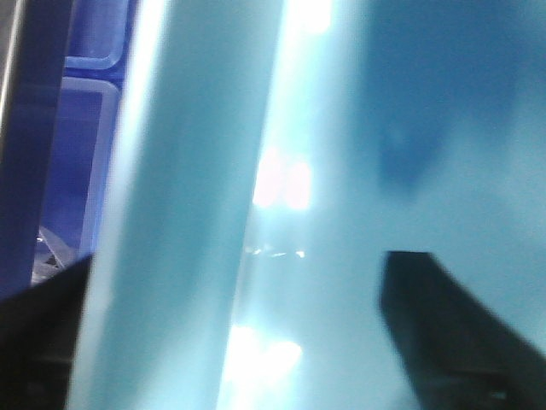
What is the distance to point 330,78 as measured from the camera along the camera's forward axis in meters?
0.191

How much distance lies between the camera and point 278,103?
0.194m

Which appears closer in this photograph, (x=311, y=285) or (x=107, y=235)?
(x=107, y=235)

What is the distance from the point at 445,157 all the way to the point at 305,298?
8.6 cm

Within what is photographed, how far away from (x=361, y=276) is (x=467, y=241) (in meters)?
0.047

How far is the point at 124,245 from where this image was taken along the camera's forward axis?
0.103 metres

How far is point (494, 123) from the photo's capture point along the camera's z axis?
0.181 m

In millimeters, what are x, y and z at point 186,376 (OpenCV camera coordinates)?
(-31, 77, 171)

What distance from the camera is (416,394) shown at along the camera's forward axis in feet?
0.291

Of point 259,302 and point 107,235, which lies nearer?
point 107,235

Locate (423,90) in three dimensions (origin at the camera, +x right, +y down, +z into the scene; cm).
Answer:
(7.0, -4.2, 18.5)

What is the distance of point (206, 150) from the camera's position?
0.154m

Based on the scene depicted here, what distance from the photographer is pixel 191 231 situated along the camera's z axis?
0.155 metres

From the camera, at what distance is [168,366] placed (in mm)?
157

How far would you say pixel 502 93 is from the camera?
18.1 centimetres

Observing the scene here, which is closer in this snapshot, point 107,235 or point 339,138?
point 107,235

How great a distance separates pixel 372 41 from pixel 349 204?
2.89 inches

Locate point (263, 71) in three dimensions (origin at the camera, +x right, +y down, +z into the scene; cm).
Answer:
(0.0, -5.2, 18.9)

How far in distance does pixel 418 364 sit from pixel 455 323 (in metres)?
0.011

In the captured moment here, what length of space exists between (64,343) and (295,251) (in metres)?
0.121

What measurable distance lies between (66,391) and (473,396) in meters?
0.072
